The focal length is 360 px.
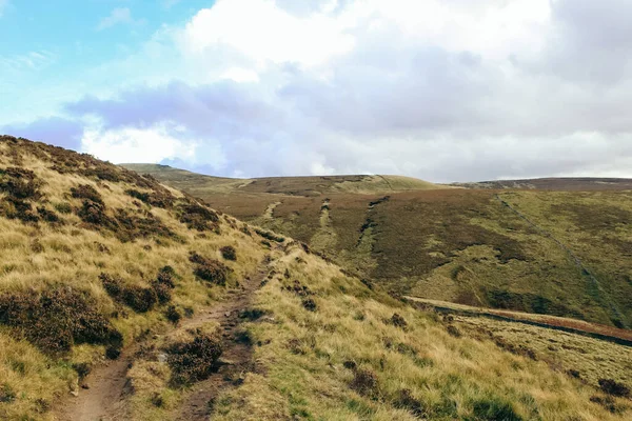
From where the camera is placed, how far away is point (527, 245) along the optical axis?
61.5 meters

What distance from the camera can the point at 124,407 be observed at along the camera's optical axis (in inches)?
395

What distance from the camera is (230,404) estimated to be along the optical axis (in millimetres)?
10102

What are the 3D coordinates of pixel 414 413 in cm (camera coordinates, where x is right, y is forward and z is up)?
(314, 1154, -647)

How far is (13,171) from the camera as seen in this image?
24328 millimetres

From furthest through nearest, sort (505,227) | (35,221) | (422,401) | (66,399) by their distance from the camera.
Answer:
(505,227) > (35,221) > (422,401) > (66,399)

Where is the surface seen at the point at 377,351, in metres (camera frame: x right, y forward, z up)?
(2.75, 16.11, -6.27)

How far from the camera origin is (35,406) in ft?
29.9

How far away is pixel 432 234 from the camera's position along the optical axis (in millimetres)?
67875

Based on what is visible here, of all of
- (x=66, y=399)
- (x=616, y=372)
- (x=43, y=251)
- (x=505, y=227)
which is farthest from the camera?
(x=505, y=227)

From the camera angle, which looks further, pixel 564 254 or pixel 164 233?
pixel 564 254

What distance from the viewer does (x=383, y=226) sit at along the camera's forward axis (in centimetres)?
7331

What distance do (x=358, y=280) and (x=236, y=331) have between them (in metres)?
20.3

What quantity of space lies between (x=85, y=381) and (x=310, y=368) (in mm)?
7233

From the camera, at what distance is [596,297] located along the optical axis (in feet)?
153

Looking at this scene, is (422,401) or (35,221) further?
(35,221)

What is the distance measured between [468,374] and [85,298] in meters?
16.0

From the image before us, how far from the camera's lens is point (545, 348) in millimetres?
27453

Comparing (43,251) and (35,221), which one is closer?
(43,251)

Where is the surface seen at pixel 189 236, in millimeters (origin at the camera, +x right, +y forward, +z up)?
(-10168, 28953, -2067)

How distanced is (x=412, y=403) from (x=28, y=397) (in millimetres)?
11037

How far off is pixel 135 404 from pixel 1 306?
19.9ft

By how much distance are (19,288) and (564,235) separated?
75150mm
